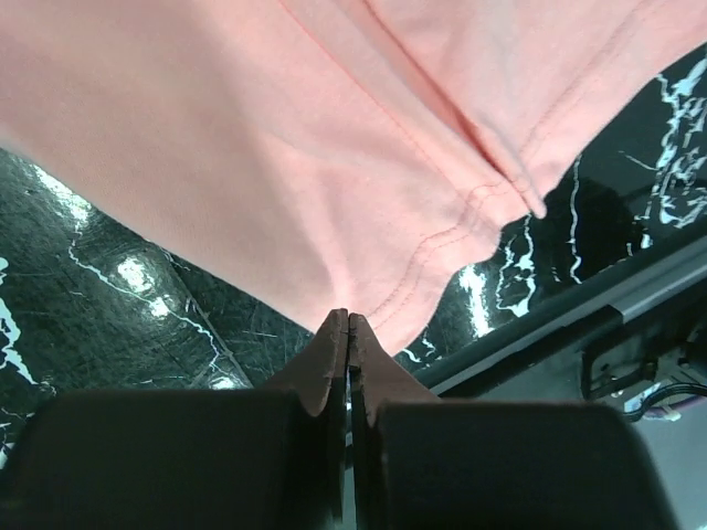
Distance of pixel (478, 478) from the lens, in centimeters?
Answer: about 3.1 cm
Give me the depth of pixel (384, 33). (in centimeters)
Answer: about 13.6 cm
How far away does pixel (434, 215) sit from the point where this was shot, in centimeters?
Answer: about 16.7 cm
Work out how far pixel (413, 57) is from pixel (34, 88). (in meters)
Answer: about 0.108 m
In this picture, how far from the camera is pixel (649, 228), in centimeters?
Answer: about 23.6 cm
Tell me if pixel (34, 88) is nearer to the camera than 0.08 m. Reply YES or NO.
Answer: NO
